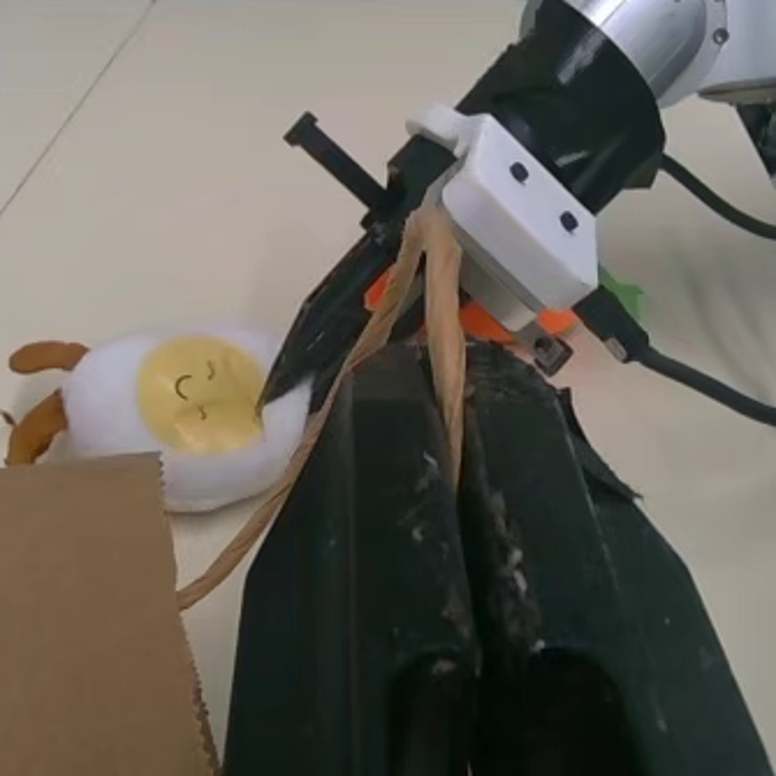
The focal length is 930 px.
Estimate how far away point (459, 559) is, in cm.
6.1
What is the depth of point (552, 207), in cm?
23.4
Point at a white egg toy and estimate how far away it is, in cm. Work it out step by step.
Position in the image: (177, 397)
Edges: (19, 420), (304, 420)
Span in pixels = 304 - 19 = 285 px
Physical span ~ 9.9 cm
Distance = focal length * physical span / span in pixels = 930 * 9.9 / 285 = 32.3 cm
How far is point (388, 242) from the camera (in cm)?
28.1
